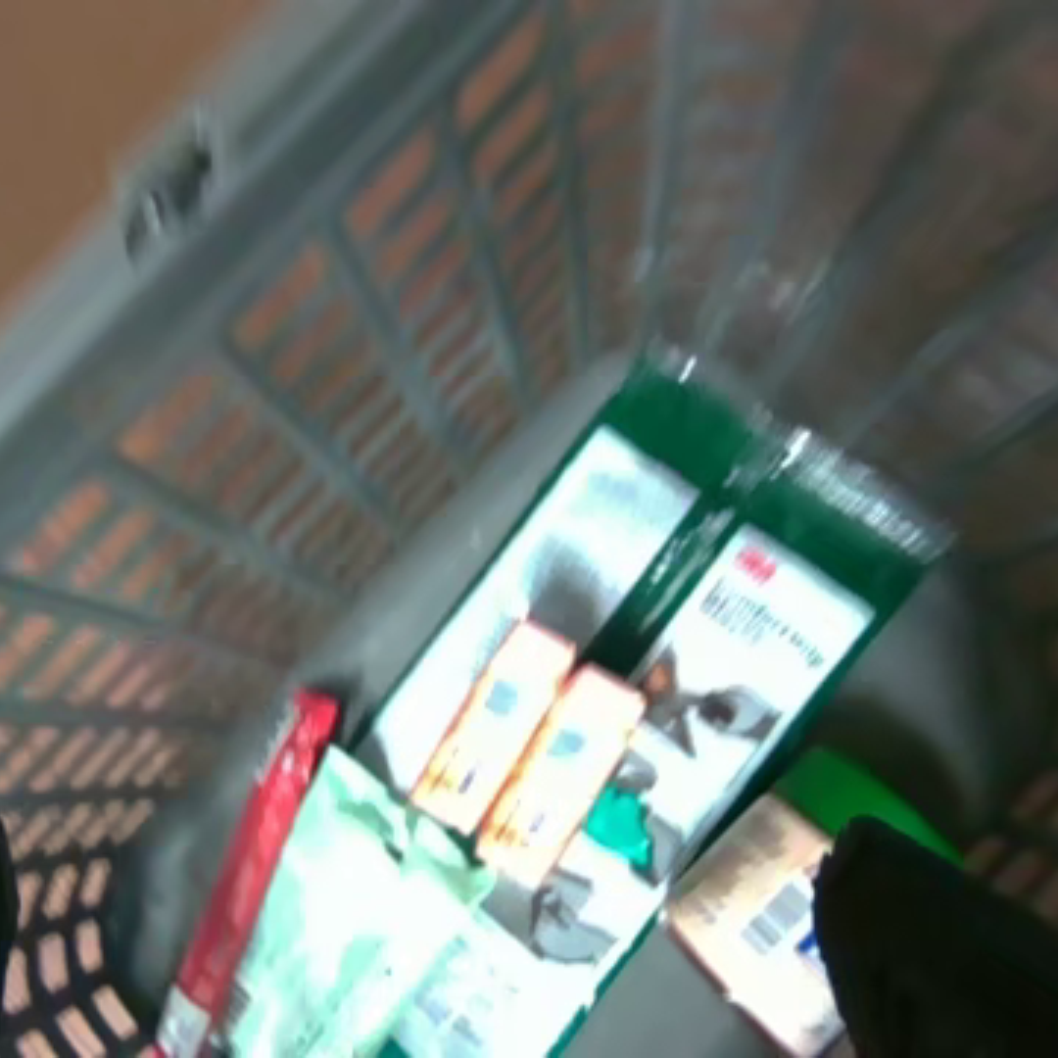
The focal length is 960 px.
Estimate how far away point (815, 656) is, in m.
0.363
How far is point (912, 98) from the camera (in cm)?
22.2
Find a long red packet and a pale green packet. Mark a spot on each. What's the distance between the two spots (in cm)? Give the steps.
Long red packet: pixel (201, 994), depth ≈ 36.0 cm
Pale green packet: pixel (377, 886), depth ≈ 35.4 cm
Difference across the image ≈ 8.0 cm
Depth difference = 36.0 − 35.4 = 0.6 cm
Total distance = √(difference across the image² + depth difference²) = √(8.0² + 0.6²) = 8.0 cm
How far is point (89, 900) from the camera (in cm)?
38.1
